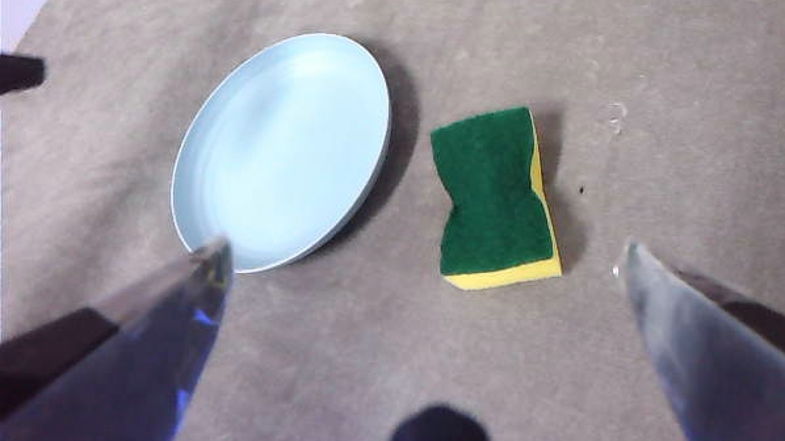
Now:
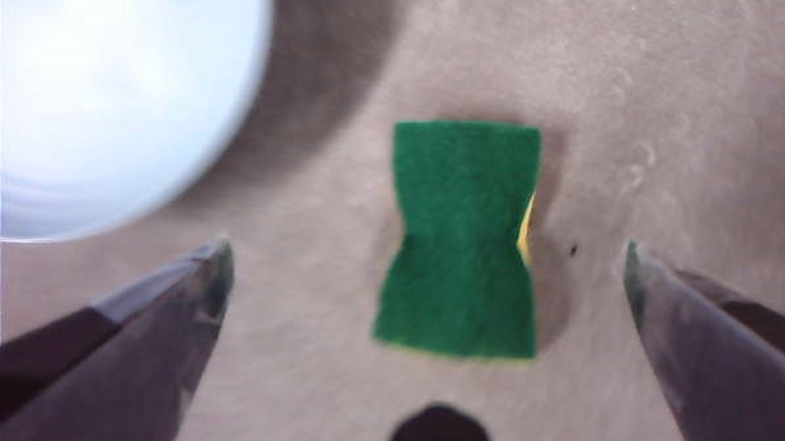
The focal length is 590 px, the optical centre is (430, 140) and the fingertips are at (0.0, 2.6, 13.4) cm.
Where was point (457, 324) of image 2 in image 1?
[495, 245]
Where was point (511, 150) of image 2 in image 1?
[509, 124]
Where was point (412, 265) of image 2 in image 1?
[458, 219]
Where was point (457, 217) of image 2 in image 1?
[481, 177]
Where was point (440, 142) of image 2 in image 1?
[460, 133]
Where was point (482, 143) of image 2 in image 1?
[488, 125]
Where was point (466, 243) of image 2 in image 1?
[491, 192]
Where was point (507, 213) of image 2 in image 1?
[516, 166]
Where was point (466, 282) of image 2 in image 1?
[495, 216]
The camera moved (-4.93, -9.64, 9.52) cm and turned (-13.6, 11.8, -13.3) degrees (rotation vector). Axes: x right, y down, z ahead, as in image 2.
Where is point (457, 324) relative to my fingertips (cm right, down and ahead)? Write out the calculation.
In image 1: (495, 245)
Lens distortion: small
Without the rotation = (495, 245) rotated by (13.6, -11.8, 13.3) degrees = (364, 102)
Shift in y = 102 − 324 = -222 px
Pixels from centre = 102 − 140 = -38 px
Depth = (focal length × move down − pixels from centre × move ahead) ÷ shift = (590 × (-9.64) − (-38) × 9.52) ÷ (-222) = (-5687.6 − (-361.76)) ÷ (-222) = -5325.84 ÷ (-222) = 24.0 cm
Right of the camera = (x − centre x) × depth ÷ focal length = (457 − 430) × 24.0 ÷ 590 = 1.1 cm
Down from the camera = (y − centre y) × depth ÷ focal length = (324 − 140) × 24.0 ÷ 590 = 7.5 cm
Offset = (right, down, depth) − fingertips = (1.1, 7.5, 24.0) − (0.0, 2.6, 13.4) = (1.1, 4.9, 10.6) cm
Between the fingers? no
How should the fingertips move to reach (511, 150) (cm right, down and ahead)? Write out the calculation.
In image 1: (509, 124)
Lens distortion: small
Without the rotation = (509, 124) rotated by (13.6, -11.8, 13.3) degrees = (406, -13)
Shift in y = -13 − 150 = -163 px
Pixels from centre = -13 − 140 = -153 px
Depth = (focal length × move down − pixels from centre × move ahead) ÷ shift = (590 × (-9.64) − (-153) × 9.52) ÷ (-163) = (-5687.6 − (-1456.56)) ÷ (-163) = -4231.04 ÷ (-163) = 26.0 cm
Right of the camera = (x − centre x) × depth ÷ focal length = (511 − 430) × 26.0 ÷ 590 = 3.6 cm
Down from the camera = (y − centre y) × depth ÷ focal length = (150 − 140) × 26.0 ÷ 590 = 0.4 cm
Offset = (right, down, depth) − fingertips = (3.6, 0.4, 26.0) − (0.0, 2.6, 13.4) = (3.6, -2.2, 12.6) cm
Between the fingers? no
